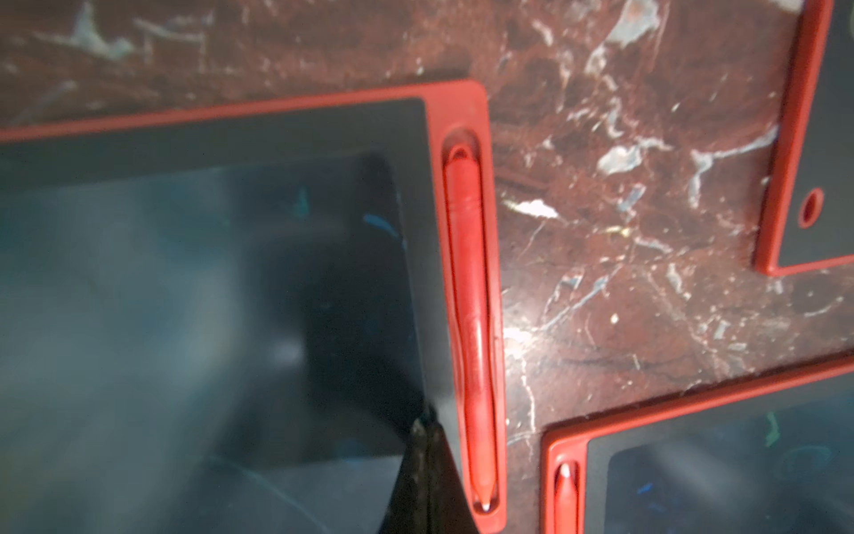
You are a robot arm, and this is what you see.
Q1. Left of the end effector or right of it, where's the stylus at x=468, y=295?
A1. right

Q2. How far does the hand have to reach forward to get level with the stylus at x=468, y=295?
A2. 0.011 m

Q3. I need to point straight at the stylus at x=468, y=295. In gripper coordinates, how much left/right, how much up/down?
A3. right by 0.012 m / up by 0.042 m

